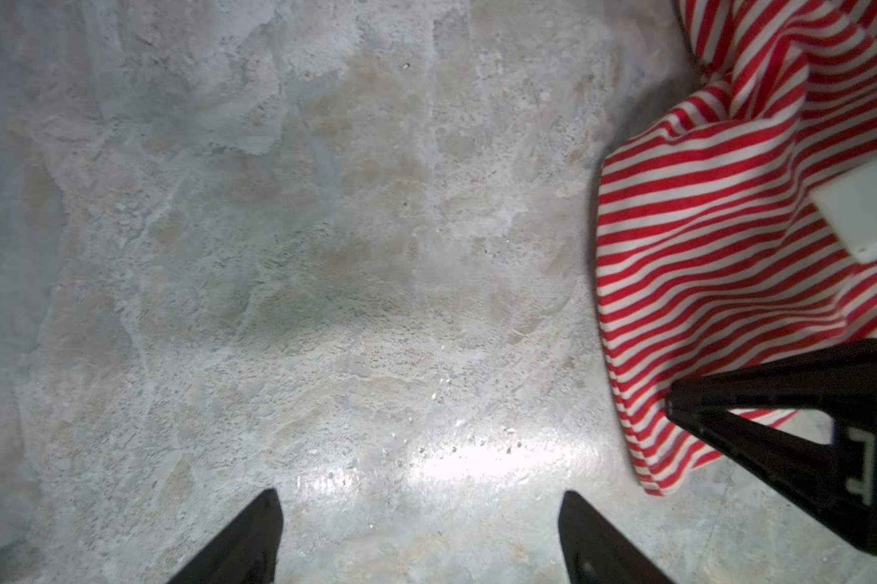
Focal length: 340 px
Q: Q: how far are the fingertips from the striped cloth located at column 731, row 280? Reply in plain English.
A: The gap from the gripper tips to the striped cloth located at column 731, row 280 is around 0.208 metres.
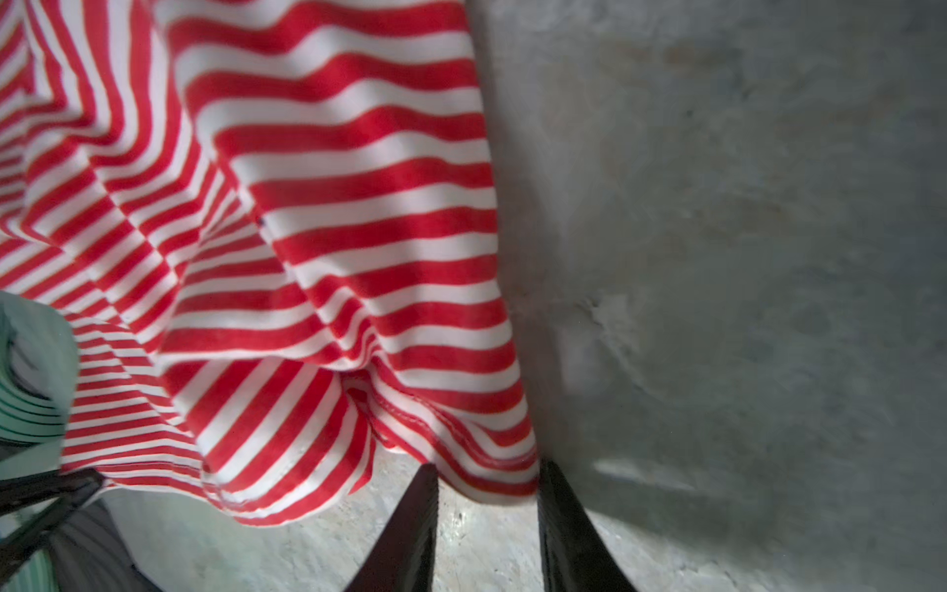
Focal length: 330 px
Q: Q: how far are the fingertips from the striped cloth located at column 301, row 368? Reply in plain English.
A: The gap from the gripper tips to the striped cloth located at column 301, row 368 is around 0.057 metres.
